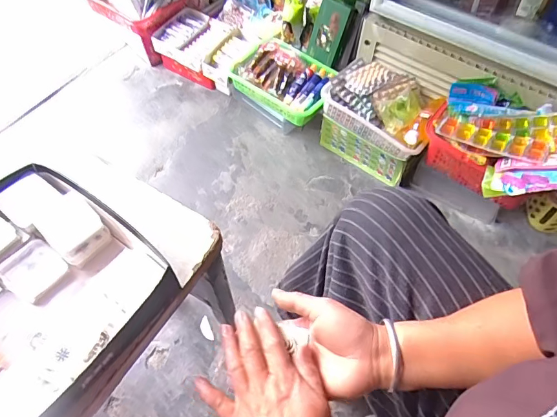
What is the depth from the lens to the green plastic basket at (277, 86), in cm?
113.3
